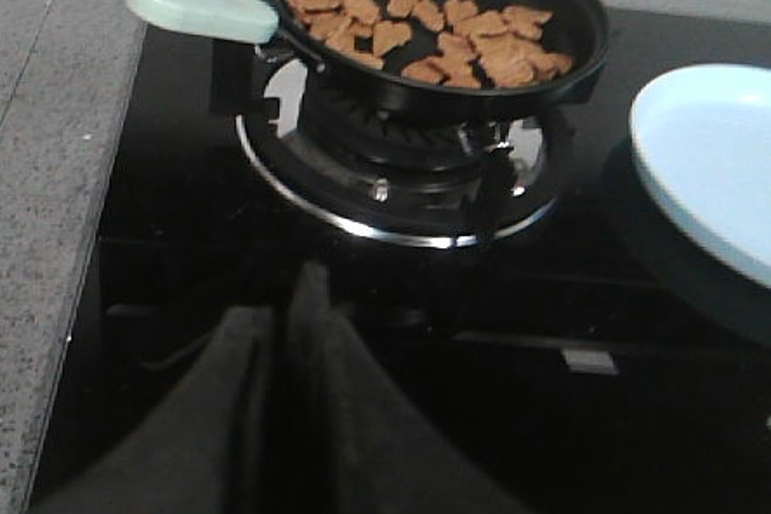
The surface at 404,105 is eight centimetres above the work surface.
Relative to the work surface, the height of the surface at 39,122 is zero centimetres.
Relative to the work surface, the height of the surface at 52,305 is zero centimetres.
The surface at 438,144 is four centimetres above the work surface.
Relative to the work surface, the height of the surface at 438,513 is twenty-two centimetres.
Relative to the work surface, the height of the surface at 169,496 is twenty-two centimetres.
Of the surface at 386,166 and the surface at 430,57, the surface at 430,57 is higher.
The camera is twenty-nine centimetres above the work surface.
